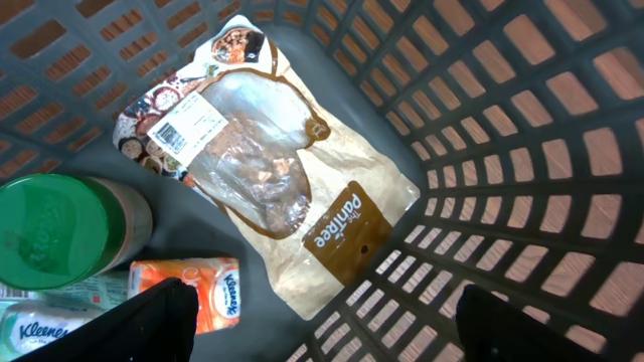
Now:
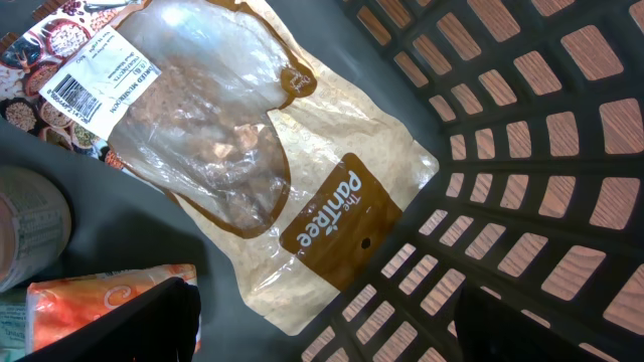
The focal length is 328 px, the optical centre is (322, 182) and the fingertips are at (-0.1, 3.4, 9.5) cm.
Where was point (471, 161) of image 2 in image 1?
[441, 189]
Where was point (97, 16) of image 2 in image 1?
[186, 85]
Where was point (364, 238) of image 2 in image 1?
[363, 245]
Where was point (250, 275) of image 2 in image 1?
[278, 268]
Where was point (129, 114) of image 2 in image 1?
[205, 149]
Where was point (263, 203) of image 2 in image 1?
[291, 214]
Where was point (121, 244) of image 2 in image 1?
[184, 242]
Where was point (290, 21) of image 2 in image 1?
[313, 88]
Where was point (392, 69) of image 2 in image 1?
[385, 122]
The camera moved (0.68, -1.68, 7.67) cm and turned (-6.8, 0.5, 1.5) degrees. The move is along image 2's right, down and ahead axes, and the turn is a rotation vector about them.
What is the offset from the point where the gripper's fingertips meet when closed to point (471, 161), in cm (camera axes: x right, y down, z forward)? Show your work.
Same point in image 1: (441, 189)
Lens distortion: small
Without the rotation = (441, 189) rotated by (6.8, -0.5, -1.5) degrees = (438, 147)
Shift in x = 438 - 471 = -33 px
Pixels from centre = 438 - 322 = 116 px
Depth = (focal length * move right - pixels from centre * move ahead) / shift = (328 * 0.68 - 116 * 7.67) / (-33) = (223.04 - 889.72) / (-33) = -666.68 / (-33) = 20.2 cm
Right of the camera = (x - centre x) * depth / focal length = (471 - 322) * 20.2 / 328 = 9.2 cm
Down from the camera = (y - centre y) * depth / focal length = (161 - 182) * 20.2 / 328 = -1.3 cm
From the fingertips = (right, down, depth) - fingertips = (9.2, -1.3, 20.2) - (-0.1, 3.4, 9.5) = (9.3, -4.7, 10.7) cm
Would the fingertips close on that exact spot? no
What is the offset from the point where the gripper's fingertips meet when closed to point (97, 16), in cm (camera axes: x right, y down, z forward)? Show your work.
Same point in image 1: (186, 85)
Lens distortion: small
Without the rotation = (186, 85) rotated by (6.8, -0.5, -1.5) degrees = (174, 44)
Shift in x = 174 - 97 = 77 px
Pixels from centre = 174 - 322 = -148 px
Depth = (focal length * move right - pixels from centre * move ahead) / shift = (328 * 0.68 - (-148) * 7.67) / 77 = (223.04 - (-1135.16)) / 77 = 1358.2 / 77 = 17.6 cm
Right of the camera ~ -12.3 cm
Down from the camera ~ -9.0 cm
From the fingertips = (right, down, depth) - fingertips = (-12.3, -9.0, 17.6) - (-0.1, 3.4, 9.5) = (-12.2, -12.4, 8.1) cm
Would the fingertips close on that exact spot? no
